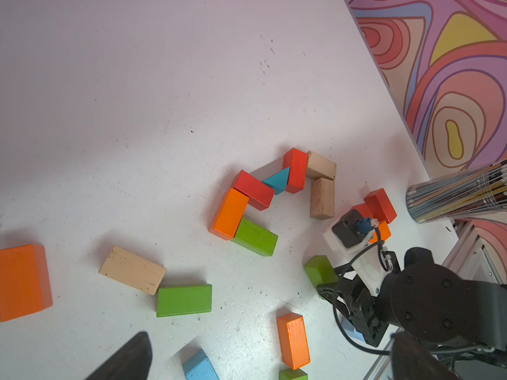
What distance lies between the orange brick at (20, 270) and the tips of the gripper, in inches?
My estimate: 10.1 inches.
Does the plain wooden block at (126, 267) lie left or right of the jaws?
Left, I think.
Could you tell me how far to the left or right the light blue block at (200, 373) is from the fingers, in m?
0.076 meters to the left or so.
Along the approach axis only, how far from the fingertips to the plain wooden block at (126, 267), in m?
0.140 meters more.
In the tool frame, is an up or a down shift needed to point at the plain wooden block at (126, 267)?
It's down in the gripper's frame.
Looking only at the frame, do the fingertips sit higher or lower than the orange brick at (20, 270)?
In the frame, the fingertips appear lower than the orange brick at (20, 270).
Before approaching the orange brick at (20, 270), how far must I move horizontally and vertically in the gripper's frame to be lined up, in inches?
It's 8.9 inches to the left and 2.3 inches down in the gripper's frame.
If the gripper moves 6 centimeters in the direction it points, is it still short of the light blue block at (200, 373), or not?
yes
